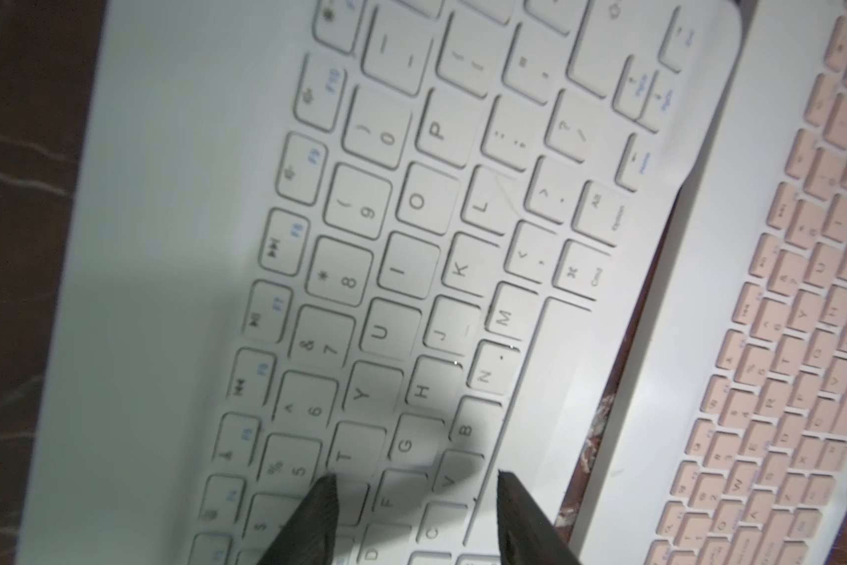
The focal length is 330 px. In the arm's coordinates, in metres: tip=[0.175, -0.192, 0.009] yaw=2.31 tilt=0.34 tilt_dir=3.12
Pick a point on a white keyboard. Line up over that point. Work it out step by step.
White keyboard: pixel (403, 258)
Where the gripper would land: (415, 486)
Error right in the image ≈ -0.002 m
Error up in the image ≈ 0.060 m
Image right, in the arm's axes = (cos(yaw), sin(yaw)) = (cos(2.31), sin(2.31)) = (-0.674, 0.739)
Image up, in the arm's axes = (-sin(yaw), cos(yaw)) = (-0.739, -0.674)
Move = error right * image right + error up * image up = -0.002 * (-0.674, 0.739) + 0.060 * (-0.739, -0.674) = (-0.043, -0.042) m
Goal = tip + move = (0.175, -0.192) + (-0.043, -0.042) = (0.132, -0.234) m
Distance to move = sqrt((-0.043)^2 + (-0.042)^2) = 0.060 m
Lined up before moving (within 0.02 m)? 0.060 >= 0.02, so no
